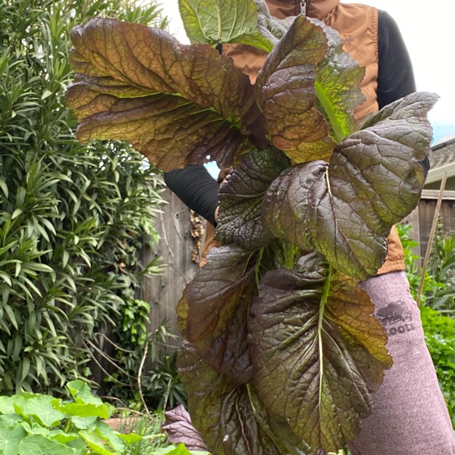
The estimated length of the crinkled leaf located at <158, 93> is 0.31 meters.
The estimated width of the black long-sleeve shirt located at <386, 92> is 0.57 meters.
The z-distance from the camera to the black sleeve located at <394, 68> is 1.82 meters.
